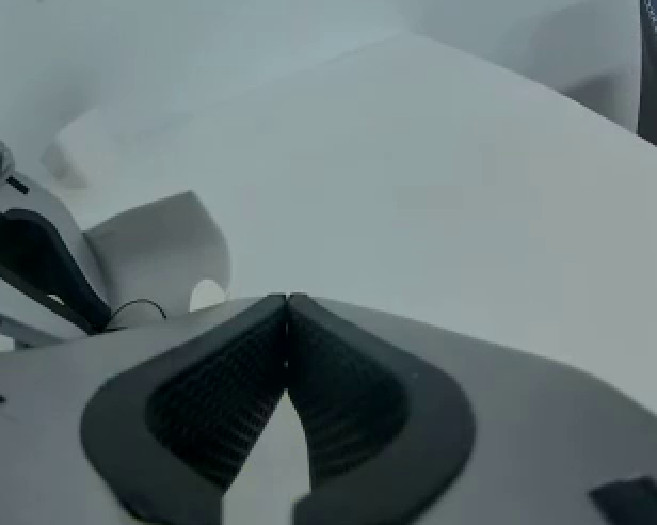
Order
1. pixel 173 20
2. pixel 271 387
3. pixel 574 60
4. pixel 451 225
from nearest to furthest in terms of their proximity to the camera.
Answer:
pixel 271 387 < pixel 451 225 < pixel 173 20 < pixel 574 60

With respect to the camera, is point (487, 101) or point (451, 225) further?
point (487, 101)

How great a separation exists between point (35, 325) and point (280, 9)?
43.1 centimetres

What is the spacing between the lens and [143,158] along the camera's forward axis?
375 millimetres

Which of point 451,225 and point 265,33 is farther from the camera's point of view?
point 265,33

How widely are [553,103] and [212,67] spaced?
41.7cm

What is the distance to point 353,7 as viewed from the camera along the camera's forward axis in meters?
0.351

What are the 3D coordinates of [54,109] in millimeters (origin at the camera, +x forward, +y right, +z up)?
(355, -428, 204)

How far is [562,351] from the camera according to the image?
0.137 meters

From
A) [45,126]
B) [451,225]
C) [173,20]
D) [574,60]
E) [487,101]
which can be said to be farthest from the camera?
[574,60]

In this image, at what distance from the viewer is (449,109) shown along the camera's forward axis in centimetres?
26.3

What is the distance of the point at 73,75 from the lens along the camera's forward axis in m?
0.325

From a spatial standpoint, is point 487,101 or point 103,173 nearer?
point 487,101

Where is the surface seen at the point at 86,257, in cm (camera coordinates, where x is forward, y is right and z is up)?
(18.7, -16.0, -0.7)

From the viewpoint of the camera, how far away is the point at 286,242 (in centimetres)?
22.6

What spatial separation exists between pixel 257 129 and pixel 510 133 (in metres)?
0.264

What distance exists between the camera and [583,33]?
45.3cm

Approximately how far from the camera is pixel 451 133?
0.799 ft

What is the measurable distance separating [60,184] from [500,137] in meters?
0.567

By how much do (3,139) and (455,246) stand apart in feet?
2.208

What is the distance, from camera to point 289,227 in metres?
0.235

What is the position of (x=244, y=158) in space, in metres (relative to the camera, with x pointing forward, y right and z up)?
(0.311, -0.087, 0.103)

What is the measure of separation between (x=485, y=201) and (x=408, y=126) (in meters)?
0.112
